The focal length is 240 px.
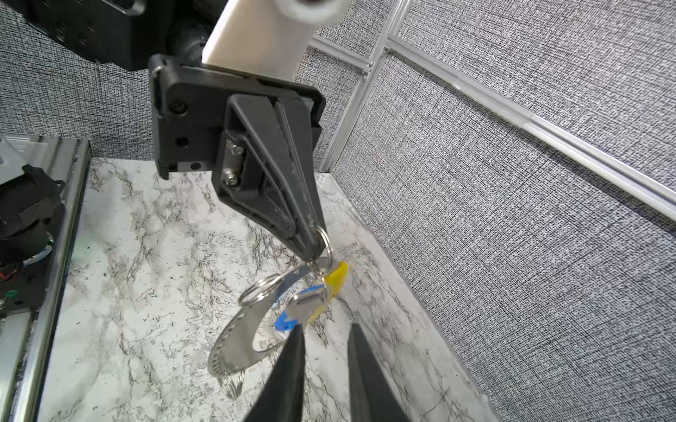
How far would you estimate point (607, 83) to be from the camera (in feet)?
1.347

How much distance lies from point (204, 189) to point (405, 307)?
61.0 centimetres

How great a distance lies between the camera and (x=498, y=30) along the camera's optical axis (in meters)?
0.534

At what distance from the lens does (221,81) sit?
0.117 metres

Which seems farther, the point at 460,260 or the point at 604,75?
the point at 460,260

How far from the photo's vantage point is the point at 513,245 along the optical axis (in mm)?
527

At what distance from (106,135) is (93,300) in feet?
1.389

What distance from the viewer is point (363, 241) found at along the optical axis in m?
0.751

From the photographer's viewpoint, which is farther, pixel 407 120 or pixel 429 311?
pixel 407 120

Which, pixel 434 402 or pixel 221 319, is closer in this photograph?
pixel 221 319

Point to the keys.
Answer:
(305, 305)

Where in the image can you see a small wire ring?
(326,239)

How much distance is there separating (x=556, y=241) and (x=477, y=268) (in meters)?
0.164

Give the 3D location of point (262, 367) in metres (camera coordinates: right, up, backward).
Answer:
(-0.111, -0.261, -0.399)

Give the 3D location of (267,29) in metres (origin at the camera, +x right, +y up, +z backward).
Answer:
(-0.031, 0.083, -0.121)

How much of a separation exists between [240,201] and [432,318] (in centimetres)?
68.8

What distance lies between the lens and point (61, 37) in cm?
17.0

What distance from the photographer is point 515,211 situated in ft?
1.707

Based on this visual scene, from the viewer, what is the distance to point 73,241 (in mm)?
415
